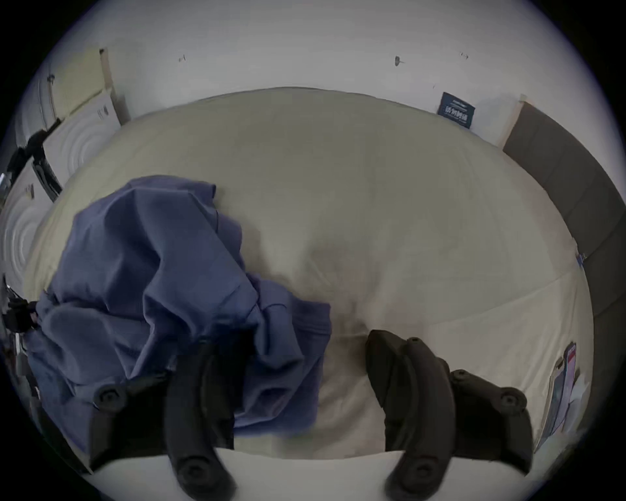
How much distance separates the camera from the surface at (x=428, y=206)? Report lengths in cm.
About 16.6 cm
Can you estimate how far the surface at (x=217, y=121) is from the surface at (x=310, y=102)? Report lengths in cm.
About 22.9 cm
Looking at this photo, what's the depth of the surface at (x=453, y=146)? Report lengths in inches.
About 11.3 in
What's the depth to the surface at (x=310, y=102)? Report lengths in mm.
About 365 mm
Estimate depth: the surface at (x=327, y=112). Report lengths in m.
About 0.312 m
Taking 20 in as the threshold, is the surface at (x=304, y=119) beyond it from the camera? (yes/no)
No
